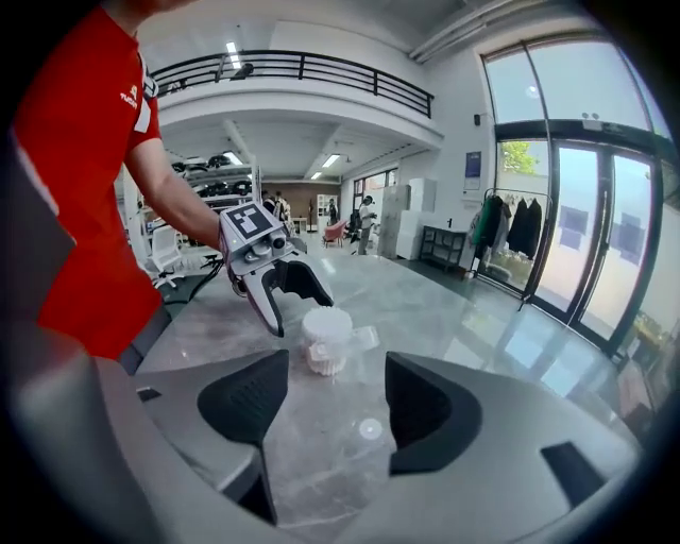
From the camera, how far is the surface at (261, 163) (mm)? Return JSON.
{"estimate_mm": 4318}
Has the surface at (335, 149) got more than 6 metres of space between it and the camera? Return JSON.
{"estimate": false}
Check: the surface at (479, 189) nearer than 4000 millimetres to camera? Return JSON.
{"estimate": true}
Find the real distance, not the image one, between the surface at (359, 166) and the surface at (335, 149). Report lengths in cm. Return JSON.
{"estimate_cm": 183.0}
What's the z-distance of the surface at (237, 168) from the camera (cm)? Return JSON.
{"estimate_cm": 178.6}
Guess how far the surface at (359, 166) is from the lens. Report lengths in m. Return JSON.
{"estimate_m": 5.198}
